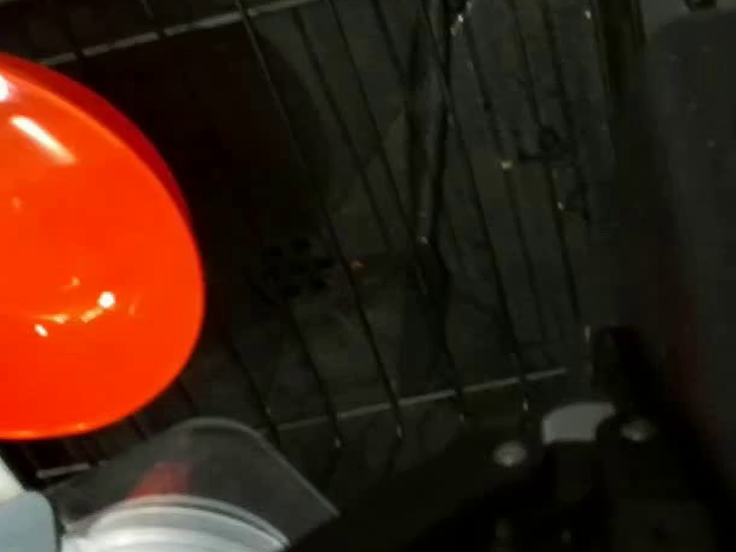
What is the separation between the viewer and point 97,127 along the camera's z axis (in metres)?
0.257

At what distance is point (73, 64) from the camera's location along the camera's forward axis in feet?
1.062

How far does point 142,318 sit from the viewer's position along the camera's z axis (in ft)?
1.042

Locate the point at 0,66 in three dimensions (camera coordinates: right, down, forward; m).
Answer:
(-0.099, -0.057, 0.259)

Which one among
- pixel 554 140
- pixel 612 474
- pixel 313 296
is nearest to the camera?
pixel 612 474

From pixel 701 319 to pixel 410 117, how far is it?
0.718 feet

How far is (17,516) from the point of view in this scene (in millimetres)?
276

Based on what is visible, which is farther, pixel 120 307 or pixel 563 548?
pixel 120 307

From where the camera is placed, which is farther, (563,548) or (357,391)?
(357,391)

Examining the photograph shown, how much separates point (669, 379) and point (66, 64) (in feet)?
0.855

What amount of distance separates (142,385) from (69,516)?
0.046m

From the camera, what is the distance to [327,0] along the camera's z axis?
0.952ft

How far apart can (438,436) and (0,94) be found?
0.214 meters

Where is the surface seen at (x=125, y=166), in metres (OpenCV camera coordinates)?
(-0.068, -0.031, 0.265)

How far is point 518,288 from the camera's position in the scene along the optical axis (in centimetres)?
35.6

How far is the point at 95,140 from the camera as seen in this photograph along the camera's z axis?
10.21 inches

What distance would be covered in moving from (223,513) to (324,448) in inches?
4.66

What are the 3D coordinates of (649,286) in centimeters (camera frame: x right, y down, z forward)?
(4.7, 0.2, 14.5)

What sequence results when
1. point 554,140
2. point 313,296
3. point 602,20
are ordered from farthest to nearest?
point 313,296 → point 554,140 → point 602,20

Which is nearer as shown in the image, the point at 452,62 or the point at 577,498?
the point at 577,498

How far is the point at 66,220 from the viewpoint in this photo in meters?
0.324

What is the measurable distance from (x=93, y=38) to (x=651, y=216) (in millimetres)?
231

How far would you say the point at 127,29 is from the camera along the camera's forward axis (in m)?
0.314
